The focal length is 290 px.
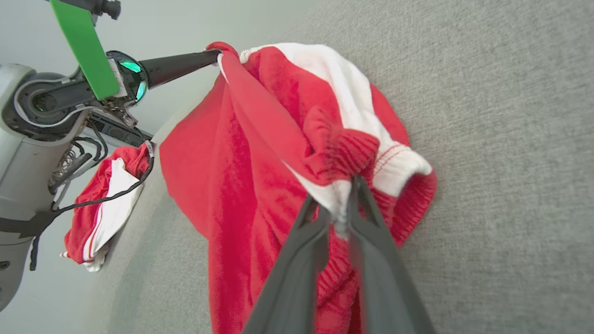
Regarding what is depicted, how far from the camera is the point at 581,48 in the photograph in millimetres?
95

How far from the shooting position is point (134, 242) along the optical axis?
1.284ft

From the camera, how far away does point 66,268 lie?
33.58 inches

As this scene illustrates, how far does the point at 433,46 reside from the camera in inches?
5.79

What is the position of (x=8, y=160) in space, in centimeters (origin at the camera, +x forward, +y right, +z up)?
(25.0, -23.3, 0.5)

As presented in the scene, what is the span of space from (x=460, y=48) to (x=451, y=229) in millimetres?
89

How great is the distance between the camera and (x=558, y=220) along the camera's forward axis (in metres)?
0.084

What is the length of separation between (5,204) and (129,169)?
242 mm

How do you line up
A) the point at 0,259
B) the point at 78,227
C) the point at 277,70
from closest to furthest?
the point at 277,70 < the point at 0,259 < the point at 78,227

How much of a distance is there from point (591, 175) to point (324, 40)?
20.2cm

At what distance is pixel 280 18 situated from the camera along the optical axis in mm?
709

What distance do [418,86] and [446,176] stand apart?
5.4 centimetres

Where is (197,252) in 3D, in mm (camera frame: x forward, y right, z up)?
(248, -81, -69)

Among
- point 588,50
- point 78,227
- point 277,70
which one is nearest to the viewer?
point 588,50

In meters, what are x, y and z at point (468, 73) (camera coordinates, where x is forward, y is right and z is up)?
(0.126, 0.079, 0.043)

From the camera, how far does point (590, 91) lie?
0.292 ft

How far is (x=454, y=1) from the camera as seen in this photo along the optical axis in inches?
5.89

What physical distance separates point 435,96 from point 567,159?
61mm

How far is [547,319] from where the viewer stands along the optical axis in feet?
0.258

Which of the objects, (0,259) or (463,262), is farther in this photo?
(0,259)

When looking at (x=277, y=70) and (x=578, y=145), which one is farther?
(x=277, y=70)

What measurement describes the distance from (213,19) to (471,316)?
0.826 m
